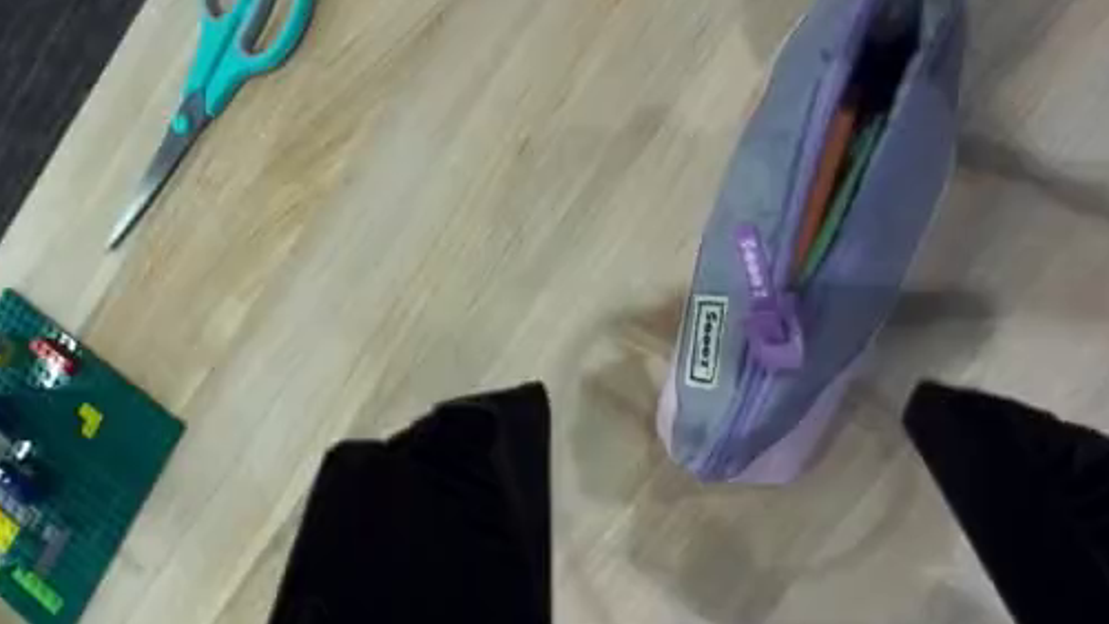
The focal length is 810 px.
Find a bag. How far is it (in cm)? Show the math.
Pixel: (844, 160)
Edge pixels: (723, 182), (908, 263)
Span in the image = √((908 - 723)² + (263 - 182)²) = 202 px
True span ≈ 7.6 cm
Distance from the camera = focal length · true span / span in the image = 810 · 7.6 / 202 = 30.5 cm
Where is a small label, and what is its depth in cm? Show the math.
Pixel: (711, 306)
Edge pixels: (703, 388), (709, 297)
Span in the image = √((709 - 703)² + (388 - 297)²) = 91 px
True span ≈ 3.7 cm
Distance from the camera = focal length · true span / span in the image = 810 · 3.7 / 91 = 32.9 cm
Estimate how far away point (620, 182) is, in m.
0.409
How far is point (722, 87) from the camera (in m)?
0.397
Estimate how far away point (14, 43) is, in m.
1.602
